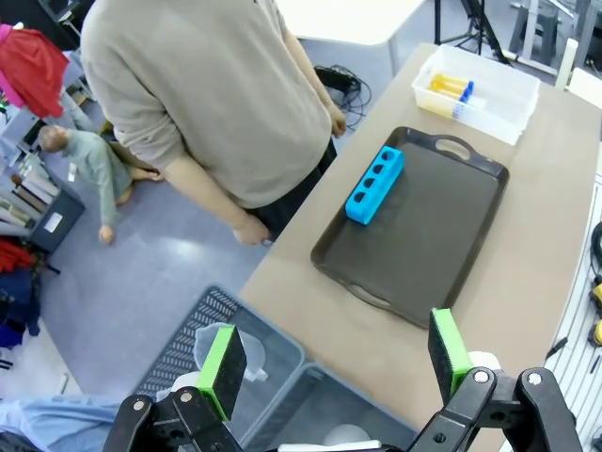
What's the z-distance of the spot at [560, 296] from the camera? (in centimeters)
Estimated at 52.3 cm.

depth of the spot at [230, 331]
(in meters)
It's 0.126 m away.

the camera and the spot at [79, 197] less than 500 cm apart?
yes

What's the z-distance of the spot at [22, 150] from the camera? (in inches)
Looks like 104.0 in.

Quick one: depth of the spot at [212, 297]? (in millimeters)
The spot at [212, 297] sits about 596 mm away.

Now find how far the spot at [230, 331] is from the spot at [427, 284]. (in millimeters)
Around 552 mm, point to point.

